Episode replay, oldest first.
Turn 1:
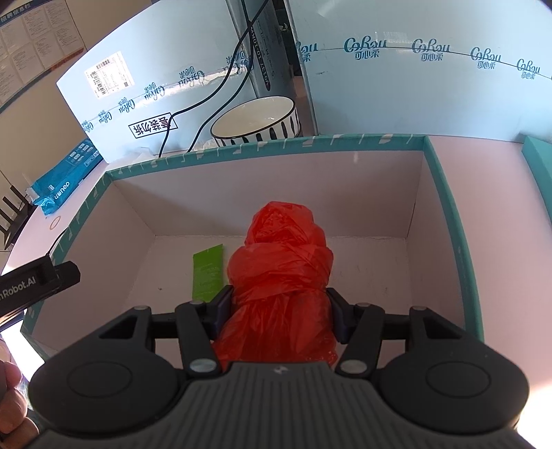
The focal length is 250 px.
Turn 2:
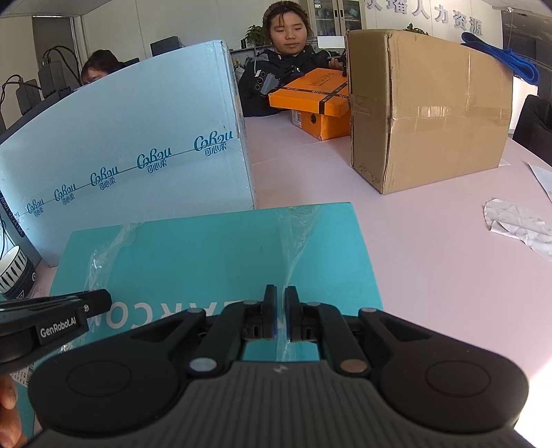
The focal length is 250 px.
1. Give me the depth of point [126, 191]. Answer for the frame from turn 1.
251 mm
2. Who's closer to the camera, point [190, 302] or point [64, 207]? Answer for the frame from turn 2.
point [190, 302]
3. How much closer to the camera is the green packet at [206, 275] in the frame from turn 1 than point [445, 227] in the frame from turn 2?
92 mm
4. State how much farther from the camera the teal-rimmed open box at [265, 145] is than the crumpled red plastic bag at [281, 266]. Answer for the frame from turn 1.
58 mm
